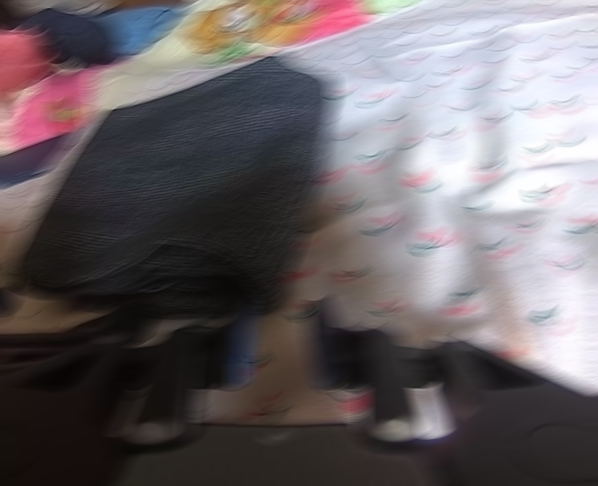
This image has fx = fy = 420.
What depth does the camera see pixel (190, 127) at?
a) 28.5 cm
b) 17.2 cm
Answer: a
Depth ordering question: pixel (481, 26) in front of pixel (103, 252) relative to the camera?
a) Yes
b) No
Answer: b
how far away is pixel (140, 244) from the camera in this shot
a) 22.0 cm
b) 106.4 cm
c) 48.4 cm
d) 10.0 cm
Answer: a
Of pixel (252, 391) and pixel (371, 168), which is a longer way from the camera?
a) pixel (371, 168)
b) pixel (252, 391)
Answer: a
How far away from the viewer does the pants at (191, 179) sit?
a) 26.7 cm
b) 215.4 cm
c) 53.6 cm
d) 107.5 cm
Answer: a
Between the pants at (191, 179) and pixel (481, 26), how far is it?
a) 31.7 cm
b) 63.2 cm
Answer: a
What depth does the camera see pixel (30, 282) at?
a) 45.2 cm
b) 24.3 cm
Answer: b
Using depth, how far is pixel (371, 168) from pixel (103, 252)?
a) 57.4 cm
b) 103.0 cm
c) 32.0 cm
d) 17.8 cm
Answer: d
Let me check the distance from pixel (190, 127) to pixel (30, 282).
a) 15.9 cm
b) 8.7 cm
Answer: a
